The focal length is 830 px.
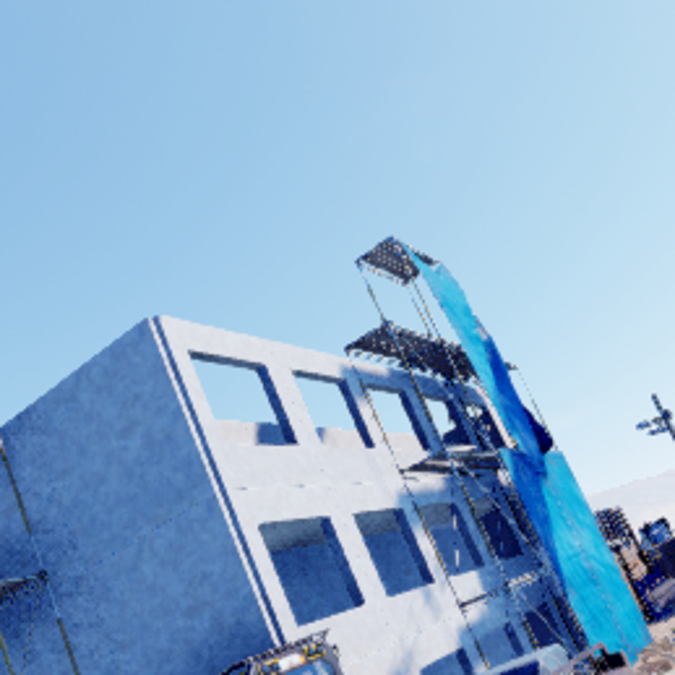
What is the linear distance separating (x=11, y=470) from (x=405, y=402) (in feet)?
41.5

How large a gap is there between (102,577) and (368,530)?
11.8 meters

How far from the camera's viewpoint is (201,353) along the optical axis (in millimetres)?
18186

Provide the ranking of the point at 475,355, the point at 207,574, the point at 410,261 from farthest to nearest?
1. the point at 410,261
2. the point at 475,355
3. the point at 207,574

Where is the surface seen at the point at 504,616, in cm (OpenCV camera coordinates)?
(503, 855, 2405)

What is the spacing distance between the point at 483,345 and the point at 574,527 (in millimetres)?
7271

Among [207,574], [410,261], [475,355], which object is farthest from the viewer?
[410,261]

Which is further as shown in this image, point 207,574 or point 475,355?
point 475,355

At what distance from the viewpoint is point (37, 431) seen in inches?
734

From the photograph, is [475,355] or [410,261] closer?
[475,355]

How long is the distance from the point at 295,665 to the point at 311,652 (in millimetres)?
360

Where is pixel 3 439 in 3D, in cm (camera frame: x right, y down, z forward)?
(-767, 251, 1915)

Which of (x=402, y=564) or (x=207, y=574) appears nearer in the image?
(x=207, y=574)

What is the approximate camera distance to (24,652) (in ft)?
59.2

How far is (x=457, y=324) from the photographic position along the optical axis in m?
28.5

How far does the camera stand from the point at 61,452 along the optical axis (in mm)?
18208

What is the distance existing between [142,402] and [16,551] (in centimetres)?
497

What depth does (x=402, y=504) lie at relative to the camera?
73.4 feet

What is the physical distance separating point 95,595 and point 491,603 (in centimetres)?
1199

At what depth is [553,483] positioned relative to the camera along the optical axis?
96.2 ft

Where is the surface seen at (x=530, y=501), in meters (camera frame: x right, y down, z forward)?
(6.14, 5.41, 25.93)

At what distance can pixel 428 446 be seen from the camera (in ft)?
86.7

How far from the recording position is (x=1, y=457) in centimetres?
1912
